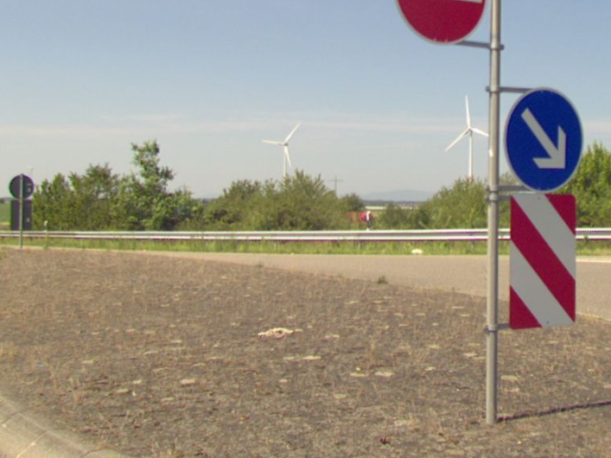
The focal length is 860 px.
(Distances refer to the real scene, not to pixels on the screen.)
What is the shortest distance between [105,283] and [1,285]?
161cm

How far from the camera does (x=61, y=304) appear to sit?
1013cm

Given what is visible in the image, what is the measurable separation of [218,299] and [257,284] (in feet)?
4.45

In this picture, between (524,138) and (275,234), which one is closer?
(524,138)

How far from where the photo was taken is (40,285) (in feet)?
40.9

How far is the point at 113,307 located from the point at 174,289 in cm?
152

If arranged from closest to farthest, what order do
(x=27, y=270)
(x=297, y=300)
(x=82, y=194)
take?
1. (x=297, y=300)
2. (x=27, y=270)
3. (x=82, y=194)

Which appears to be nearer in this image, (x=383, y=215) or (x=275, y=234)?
(x=275, y=234)

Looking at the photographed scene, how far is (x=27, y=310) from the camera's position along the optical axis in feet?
32.1

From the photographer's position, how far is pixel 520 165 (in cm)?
483

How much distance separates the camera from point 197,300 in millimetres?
10078

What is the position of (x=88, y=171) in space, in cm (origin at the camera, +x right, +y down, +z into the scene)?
(-1468, -388, 5935)

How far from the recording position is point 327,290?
10.5 metres

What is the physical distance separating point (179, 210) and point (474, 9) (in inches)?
1575

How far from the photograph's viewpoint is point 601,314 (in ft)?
30.6

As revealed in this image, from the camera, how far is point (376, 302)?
30.4ft

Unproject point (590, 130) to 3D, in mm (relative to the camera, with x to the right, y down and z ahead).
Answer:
(1692, -564, 5007)

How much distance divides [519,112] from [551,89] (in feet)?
0.93

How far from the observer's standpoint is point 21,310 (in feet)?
32.0

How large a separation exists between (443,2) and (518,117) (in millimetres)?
774

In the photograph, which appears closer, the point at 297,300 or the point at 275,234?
the point at 297,300

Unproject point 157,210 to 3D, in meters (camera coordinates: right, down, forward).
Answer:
(-7.45, -0.95, 44.15)

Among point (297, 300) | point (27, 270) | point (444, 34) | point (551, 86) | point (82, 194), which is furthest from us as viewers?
point (82, 194)
